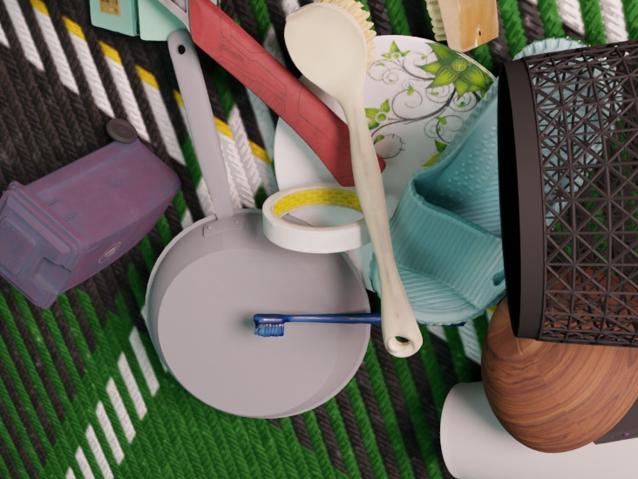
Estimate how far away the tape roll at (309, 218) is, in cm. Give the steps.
Edge pixels: (262, 220), (364, 220)
Physical size parallel to the image plane ≈ 8.0 cm
Size in pixels = 364 - 262 = 102 px
Focal length ≈ 800 px
Distance from the camera = focal length × physical size / size in pixels = 800 × 8.0 / 102 = 62.7 cm
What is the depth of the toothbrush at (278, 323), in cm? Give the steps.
Edge pixels: (255, 324), (380, 324)
Physical size parallel to the image plane ≈ 10.5 cm
Size in pixels = 380 - 255 = 125 px
Distance from the camera = focal length × physical size / size in pixels = 800 × 10.5 / 125 = 67.2 cm
